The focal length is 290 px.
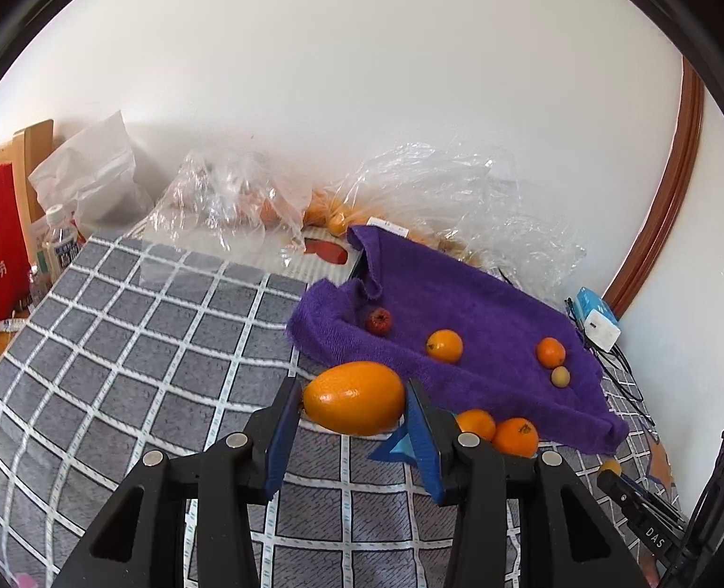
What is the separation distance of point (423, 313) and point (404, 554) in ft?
0.76

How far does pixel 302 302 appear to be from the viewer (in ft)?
0.70

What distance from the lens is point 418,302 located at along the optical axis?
1.041 feet

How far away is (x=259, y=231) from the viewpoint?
0.28 meters

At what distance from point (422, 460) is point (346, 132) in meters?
0.45

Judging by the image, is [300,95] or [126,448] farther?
[300,95]

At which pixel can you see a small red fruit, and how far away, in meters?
(379,321), 0.243 meters

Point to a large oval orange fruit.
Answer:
[355,397]

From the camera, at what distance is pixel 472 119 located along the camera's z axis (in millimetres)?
385

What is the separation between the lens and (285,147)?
416 mm

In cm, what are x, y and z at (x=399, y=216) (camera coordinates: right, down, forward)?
(5.5, -11.3, 40.7)

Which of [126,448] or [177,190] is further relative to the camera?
[177,190]

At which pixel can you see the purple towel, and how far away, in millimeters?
(469,290), 369 millimeters

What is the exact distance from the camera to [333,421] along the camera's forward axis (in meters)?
0.10

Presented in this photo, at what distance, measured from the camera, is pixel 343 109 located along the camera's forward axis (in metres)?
0.38

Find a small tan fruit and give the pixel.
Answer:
(560,376)

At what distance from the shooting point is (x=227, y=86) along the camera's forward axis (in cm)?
34.8

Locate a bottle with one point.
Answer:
[59,243]

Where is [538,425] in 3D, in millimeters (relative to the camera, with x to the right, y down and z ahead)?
(162, 115, 206)

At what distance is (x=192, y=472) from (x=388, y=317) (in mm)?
205

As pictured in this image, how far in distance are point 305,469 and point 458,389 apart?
0.409 ft
